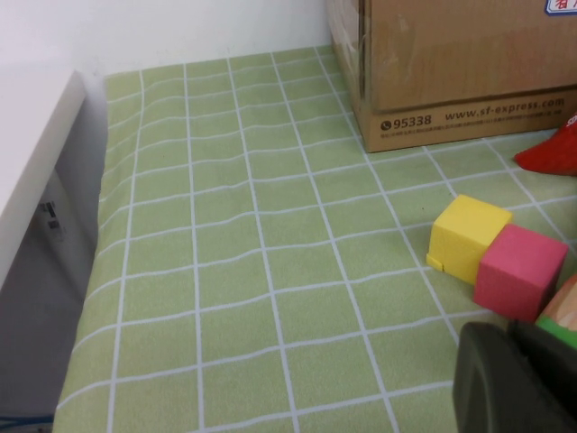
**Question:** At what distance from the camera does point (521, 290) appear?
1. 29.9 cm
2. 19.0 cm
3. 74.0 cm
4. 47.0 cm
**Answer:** 1

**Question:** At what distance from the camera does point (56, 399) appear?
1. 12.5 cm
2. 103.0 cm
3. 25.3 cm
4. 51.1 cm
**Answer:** 2

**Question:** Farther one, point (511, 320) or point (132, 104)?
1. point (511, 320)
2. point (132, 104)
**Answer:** 2

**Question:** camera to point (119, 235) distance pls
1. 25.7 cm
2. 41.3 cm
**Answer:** 2

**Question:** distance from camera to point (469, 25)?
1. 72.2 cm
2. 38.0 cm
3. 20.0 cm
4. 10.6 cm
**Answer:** 2

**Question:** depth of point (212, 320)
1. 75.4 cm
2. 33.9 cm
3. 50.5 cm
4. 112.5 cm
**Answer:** 2

